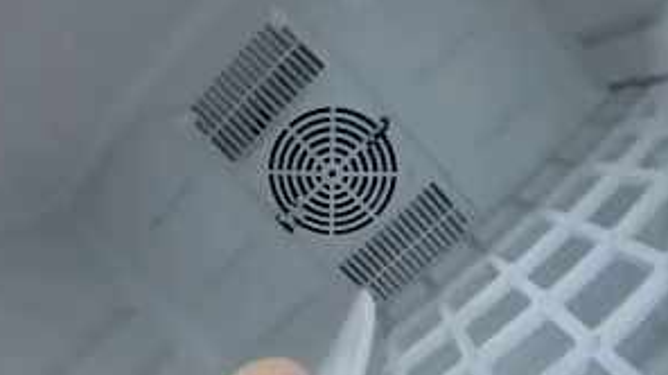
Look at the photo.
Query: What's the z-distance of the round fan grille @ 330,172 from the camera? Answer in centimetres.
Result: Around 21.4 cm
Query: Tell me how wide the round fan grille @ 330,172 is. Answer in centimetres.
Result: Around 8.4 cm
